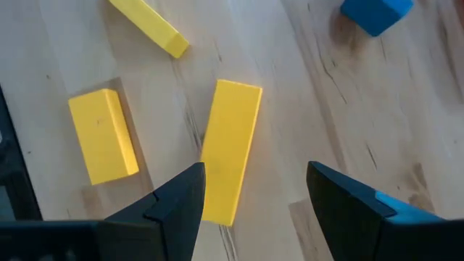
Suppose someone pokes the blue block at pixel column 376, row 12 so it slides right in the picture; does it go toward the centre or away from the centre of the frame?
Away from the centre.
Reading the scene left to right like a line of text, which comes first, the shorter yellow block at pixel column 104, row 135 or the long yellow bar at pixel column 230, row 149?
The shorter yellow block.
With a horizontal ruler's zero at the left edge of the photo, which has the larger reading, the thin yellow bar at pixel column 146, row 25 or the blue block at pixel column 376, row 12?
The blue block.
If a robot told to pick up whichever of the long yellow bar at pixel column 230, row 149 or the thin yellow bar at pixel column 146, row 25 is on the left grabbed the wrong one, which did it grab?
The long yellow bar.
